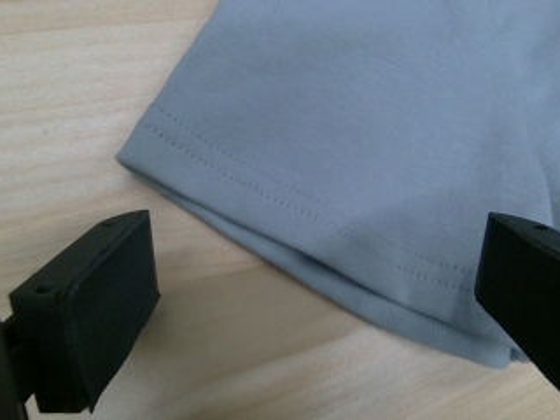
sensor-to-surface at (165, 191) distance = 11.5cm
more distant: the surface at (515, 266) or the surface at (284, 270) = The surface at (284, 270)
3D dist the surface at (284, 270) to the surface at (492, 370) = 7.9cm
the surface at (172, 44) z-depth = 12.3cm
